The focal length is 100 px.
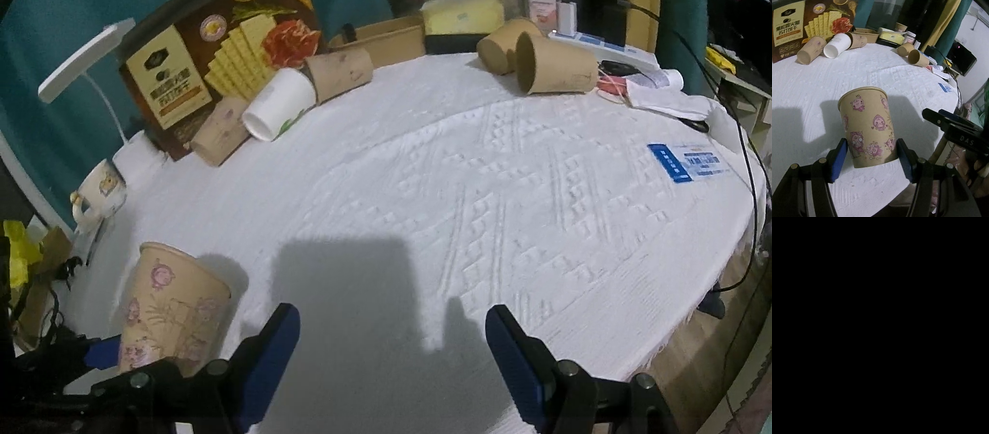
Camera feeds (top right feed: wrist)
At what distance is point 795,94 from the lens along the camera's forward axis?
0.523ft

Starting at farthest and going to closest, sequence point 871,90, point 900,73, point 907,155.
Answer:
point 900,73, point 871,90, point 907,155

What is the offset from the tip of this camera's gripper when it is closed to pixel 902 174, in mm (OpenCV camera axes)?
(52, 69, 18)

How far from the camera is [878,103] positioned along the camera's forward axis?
0.368 ft

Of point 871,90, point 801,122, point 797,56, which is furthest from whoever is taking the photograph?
point 797,56

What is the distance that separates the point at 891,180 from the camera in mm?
135

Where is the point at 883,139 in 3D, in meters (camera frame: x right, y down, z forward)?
(0.003, 0.031, 0.100)

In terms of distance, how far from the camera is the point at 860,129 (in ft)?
0.325

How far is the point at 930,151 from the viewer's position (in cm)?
19.2

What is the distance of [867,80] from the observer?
0.830 feet

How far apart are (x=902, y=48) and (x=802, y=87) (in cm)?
42.1

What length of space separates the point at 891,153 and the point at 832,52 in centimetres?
30.9

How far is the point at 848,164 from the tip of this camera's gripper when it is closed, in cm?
5.4

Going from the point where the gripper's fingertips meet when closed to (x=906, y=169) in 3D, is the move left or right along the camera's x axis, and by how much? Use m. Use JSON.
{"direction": "right", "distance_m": 0.036}

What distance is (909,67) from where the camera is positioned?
0.384 metres

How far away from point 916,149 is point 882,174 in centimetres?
8.7

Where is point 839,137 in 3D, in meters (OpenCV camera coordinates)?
(-0.065, 0.046, 0.150)

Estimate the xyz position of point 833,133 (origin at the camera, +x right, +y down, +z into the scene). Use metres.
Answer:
(-0.076, 0.041, 0.149)

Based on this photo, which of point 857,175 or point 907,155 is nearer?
point 907,155

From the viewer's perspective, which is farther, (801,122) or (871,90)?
(801,122)

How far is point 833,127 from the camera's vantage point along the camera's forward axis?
0.155 m

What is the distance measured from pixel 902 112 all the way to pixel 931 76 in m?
0.302

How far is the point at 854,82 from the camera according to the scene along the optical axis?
0.762ft

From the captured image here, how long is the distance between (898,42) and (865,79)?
365mm

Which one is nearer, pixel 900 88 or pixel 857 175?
pixel 857 175

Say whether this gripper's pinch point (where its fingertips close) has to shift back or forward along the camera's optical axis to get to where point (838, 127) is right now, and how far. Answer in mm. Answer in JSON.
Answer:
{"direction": "forward", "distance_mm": 31}

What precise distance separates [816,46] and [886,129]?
0.294 metres
